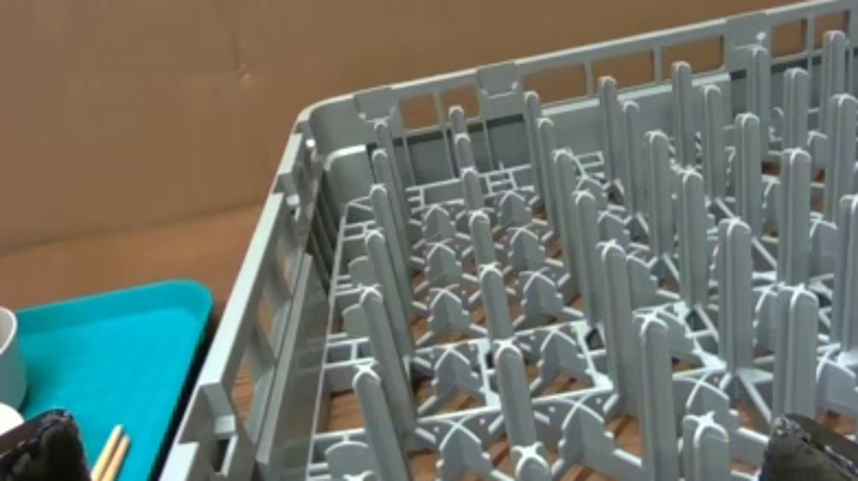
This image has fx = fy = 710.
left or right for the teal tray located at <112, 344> Left
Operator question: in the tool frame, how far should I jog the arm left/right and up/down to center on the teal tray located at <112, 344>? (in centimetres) Left: 21.1 cm, down: 22.2 cm
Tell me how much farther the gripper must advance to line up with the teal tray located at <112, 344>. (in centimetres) ~32.0 cm
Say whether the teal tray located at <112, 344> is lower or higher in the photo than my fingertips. Higher
